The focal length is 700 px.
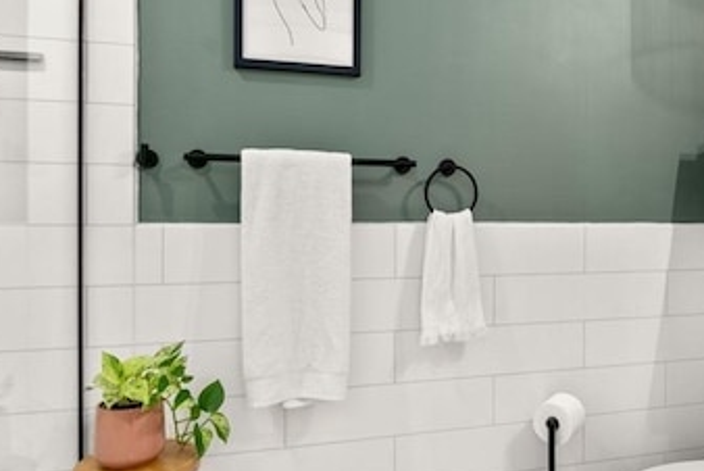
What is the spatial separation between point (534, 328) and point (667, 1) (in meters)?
1.16

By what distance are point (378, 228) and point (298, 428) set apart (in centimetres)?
59

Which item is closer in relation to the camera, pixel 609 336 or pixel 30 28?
pixel 30 28

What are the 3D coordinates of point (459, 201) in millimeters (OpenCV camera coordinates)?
(323, -102, 2044)

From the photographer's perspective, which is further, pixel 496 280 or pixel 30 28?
pixel 496 280

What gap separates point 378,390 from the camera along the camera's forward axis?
2.00m

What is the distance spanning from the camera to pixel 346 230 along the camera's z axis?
1.88 m

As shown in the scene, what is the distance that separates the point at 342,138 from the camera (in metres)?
1.98

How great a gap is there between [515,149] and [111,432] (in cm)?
130

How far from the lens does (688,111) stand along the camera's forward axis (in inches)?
85.1

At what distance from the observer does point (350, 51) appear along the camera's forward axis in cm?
197

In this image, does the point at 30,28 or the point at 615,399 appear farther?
the point at 615,399

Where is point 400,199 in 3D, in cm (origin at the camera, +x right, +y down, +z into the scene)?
(15, -11, 201)

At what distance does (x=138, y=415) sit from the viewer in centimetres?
160

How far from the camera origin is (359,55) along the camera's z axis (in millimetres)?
1973

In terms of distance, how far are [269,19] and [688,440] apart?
185 centimetres

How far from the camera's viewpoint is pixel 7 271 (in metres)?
1.59

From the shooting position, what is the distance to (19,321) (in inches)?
64.0

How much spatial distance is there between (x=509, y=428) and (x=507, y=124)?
92 cm

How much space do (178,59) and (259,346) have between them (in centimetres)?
78

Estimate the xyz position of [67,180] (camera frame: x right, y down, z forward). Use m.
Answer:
(-0.67, -0.13, 1.82)
